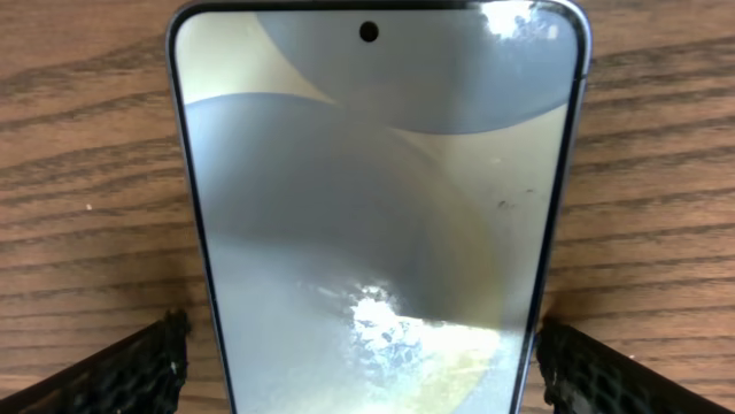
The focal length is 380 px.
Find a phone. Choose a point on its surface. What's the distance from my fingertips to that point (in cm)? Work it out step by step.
Where the fingertips would meet: pixel (364, 340), depth ≈ 9.5 cm
Phone: pixel (376, 114), depth ≈ 7.6 cm
Ahead = object depth − fingertip depth = 7.6 − 9.5 = -1.9 cm
Right of the fingertips ≈ 0.3 cm
Down from the fingertips ≈ -5.3 cm
Distance = √(ahead² + right² + down²) = √((-1.9)² + 0.3² + (-5.3)²) = 5.6 cm
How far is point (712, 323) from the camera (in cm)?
9.1
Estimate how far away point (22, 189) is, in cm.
8.9
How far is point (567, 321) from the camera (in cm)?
9.3
